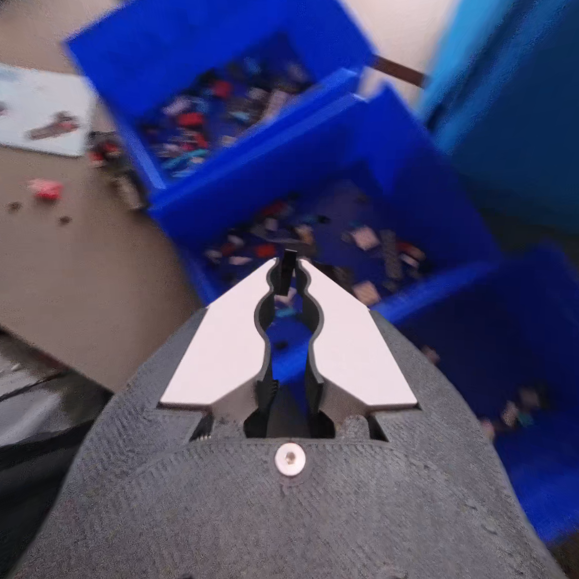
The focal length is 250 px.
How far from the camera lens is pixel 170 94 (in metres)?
0.37

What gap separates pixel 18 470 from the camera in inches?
11.46

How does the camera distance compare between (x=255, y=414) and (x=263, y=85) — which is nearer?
(x=255, y=414)

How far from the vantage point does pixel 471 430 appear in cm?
6.0

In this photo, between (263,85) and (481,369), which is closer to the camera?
(481,369)

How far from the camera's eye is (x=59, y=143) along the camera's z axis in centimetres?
38.3

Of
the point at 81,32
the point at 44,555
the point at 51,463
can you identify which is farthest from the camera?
the point at 51,463

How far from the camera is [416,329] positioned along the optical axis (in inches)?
12.86

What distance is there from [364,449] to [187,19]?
1.548ft

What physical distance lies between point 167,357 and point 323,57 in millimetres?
408

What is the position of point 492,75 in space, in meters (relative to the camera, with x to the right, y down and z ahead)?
(0.139, -0.147, 0.170)

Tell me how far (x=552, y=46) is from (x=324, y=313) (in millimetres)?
193

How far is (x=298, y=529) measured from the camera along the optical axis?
42 millimetres

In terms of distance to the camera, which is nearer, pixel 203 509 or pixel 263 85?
pixel 203 509

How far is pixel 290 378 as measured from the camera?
9.39 inches

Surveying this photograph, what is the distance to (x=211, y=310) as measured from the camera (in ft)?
0.31

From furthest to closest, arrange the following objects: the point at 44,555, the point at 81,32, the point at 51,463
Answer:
the point at 51,463 → the point at 81,32 → the point at 44,555

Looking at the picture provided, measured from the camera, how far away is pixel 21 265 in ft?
1.24

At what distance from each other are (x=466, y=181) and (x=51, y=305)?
55.6cm

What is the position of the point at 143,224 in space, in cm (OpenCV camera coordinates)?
(-21.3, -9.6, 36.7)

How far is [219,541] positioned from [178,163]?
0.42 m

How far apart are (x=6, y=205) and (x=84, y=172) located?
13.1cm

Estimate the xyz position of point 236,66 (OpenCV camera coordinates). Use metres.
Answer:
(-0.077, -0.325, 0.363)
